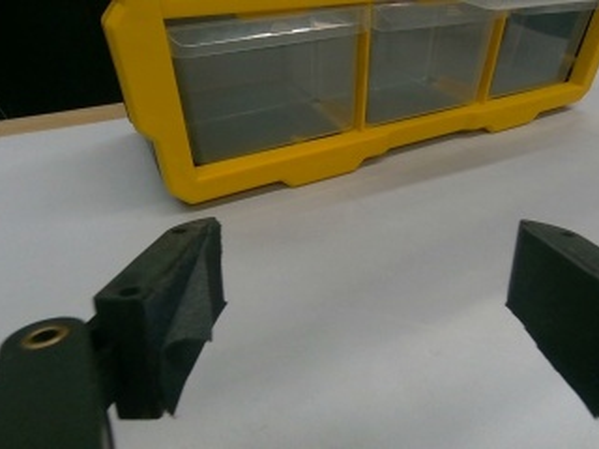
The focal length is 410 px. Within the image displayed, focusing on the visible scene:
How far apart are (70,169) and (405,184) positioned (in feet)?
0.801

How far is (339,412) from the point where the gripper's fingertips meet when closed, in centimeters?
7.4

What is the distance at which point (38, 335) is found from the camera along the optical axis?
6.6 cm

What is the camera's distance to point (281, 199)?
0.885ft

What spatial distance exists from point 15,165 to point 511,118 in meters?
0.401

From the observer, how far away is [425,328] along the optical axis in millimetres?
181

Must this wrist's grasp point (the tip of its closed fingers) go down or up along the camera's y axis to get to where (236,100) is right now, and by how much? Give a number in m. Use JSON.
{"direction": "up", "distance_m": 0.080}

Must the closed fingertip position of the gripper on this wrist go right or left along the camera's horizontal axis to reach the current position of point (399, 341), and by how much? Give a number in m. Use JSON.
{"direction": "right", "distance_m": 0.027}

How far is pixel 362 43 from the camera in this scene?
0.253 meters

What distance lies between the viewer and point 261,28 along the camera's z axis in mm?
218

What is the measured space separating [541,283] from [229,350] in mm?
130

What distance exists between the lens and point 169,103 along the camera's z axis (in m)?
0.215

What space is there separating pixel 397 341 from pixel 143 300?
0.441ft

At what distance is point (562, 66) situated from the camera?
0.357 meters

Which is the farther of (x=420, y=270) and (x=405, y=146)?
(x=405, y=146)

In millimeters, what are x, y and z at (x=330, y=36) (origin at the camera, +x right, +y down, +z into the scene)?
(18, -109, 234)

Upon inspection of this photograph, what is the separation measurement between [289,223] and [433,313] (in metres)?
0.101

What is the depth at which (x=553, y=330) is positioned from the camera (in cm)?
8.0

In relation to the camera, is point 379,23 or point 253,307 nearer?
point 253,307

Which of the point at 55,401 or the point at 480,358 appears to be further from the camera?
the point at 480,358

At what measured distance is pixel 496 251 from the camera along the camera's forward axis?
0.723ft

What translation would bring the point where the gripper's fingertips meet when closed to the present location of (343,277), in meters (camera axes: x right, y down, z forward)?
(0.005, 0.020, 0.096)

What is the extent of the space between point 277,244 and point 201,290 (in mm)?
143

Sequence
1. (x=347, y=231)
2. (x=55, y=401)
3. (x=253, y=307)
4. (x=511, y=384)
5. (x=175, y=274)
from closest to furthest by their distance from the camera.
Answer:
(x=55, y=401) → (x=175, y=274) → (x=511, y=384) → (x=253, y=307) → (x=347, y=231)

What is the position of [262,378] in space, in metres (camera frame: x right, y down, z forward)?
(-0.014, 0.062, 0.165)

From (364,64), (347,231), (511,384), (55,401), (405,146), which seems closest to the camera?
(55,401)

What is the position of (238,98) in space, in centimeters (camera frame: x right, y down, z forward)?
(-3.5, -7.4, 24.0)
